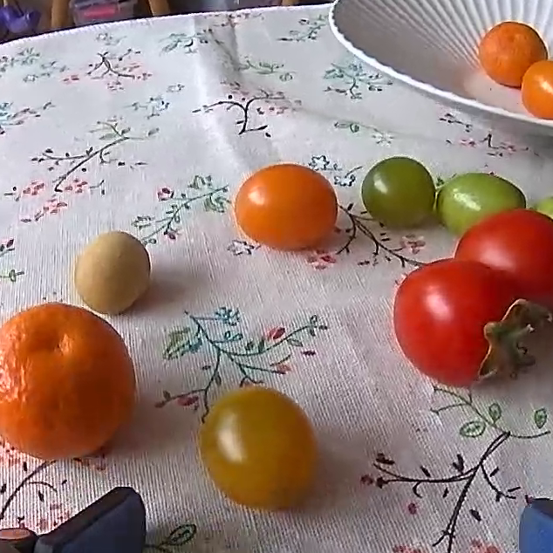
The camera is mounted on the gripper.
Prompt: If a pointer landed on the green fruit @ (474, 196) when it was meant for the smooth orange tomato @ (285, 204), which direction would correct it, right or left?
Response: Left

Prompt: With x increasing toward the image's left edge, which of the smooth orange tomato @ (285, 204) or the green fruit @ (474, 196) has the smaller x?
Response: The green fruit

